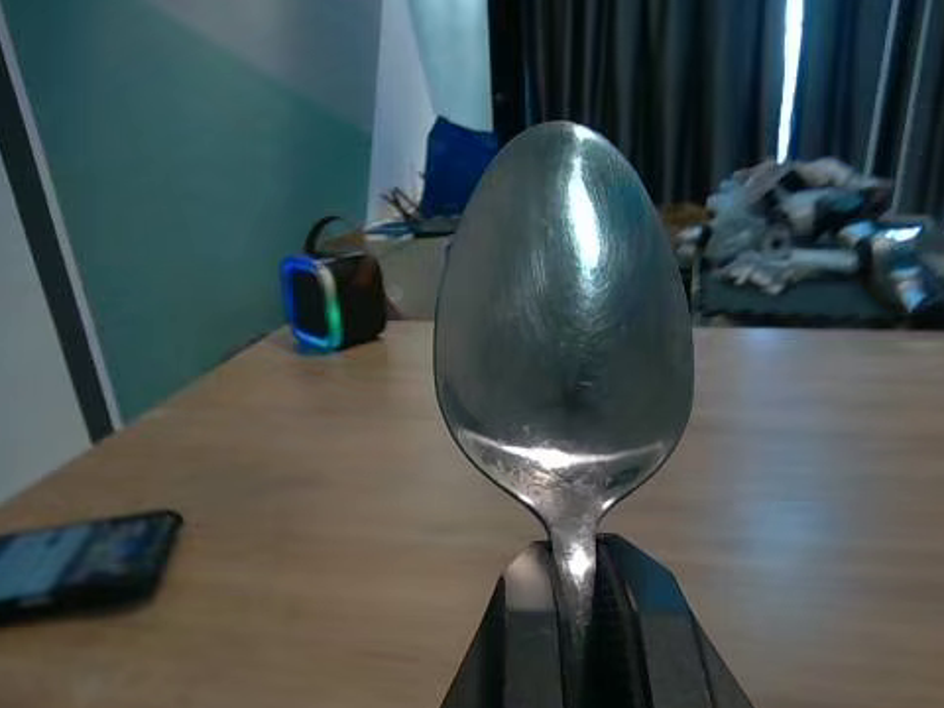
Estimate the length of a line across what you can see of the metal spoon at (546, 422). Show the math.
True size ≈ 3.9 cm
Edges: (447, 422), (685, 422)
Size in the image = 685 - 447 = 238 px
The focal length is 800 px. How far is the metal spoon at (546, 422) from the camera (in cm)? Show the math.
Distance from the camera = focal length × true size / size in the image = 800 × 3.9 / 238 = 13.1 cm
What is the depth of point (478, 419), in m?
0.129
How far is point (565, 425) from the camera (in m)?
0.122
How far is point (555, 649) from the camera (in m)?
0.079
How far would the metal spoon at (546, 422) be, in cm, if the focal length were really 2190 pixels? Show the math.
Distance from the camera = focal length × true size / size in the image = 2190 × 3.9 / 238 = 35.9 cm
